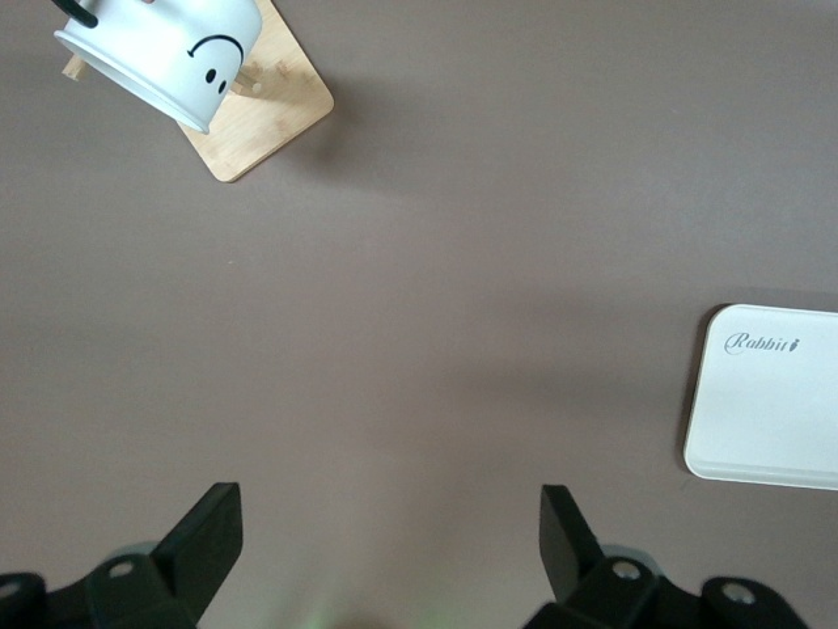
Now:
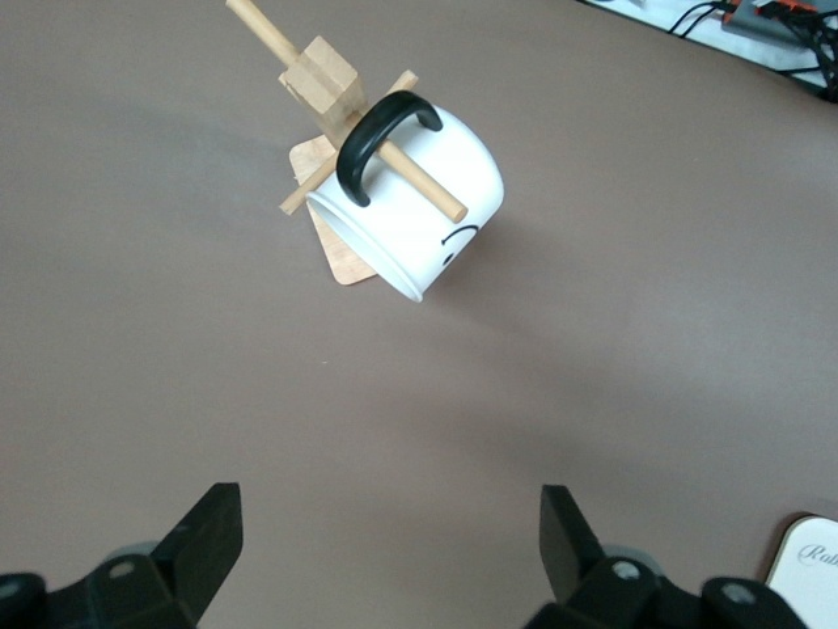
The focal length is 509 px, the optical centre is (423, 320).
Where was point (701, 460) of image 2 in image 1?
[611, 276]
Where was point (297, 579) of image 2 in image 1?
[261, 470]
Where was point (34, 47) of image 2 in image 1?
out of view
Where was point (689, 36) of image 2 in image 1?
out of view
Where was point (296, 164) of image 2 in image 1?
hidden
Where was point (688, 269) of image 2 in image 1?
[556, 87]
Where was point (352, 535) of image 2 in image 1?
[299, 419]
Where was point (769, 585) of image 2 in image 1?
[700, 381]
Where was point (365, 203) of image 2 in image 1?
[93, 23]
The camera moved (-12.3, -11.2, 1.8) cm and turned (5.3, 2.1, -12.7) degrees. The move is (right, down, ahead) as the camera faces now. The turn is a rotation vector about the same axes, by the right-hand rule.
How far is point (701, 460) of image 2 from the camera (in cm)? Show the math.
Match in image 1: (611, 276)
Lens distortion: small
Without the rotation = (611, 276) rotated by (-5.3, -2.1, 12.7) degrees = (590, 363)
Shift in x = 590 - 701 = -111 px
Pixels from centre = 590 - 423 = 167 px
Depth = (focal length * move right - pixels from centre * move ahead) / shift = (509 * (-12.3) - 167 * 1.8) / (-111) = (-6260.7 - 300.6) / (-111) = -6561.3 / (-111) = 59.1 cm
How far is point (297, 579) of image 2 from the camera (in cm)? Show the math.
Match in image 1: (261, 470)
Lens distortion: small
Without the rotation = (261, 470) rotated by (-5.3, -2.1, 12.7) degrees = (199, 481)
Shift in x = 199 - 297 = -98 px
Pixels from centre = 199 - 423 = -224 px
Depth = (focal length * move right - pixels from centre * move ahead) / shift = (509 * (-12.3) - (-224) * 1.8) / (-98) = (-6260.7 - (-403.2)) / (-98) = -5857.5 / (-98) = 59.8 cm
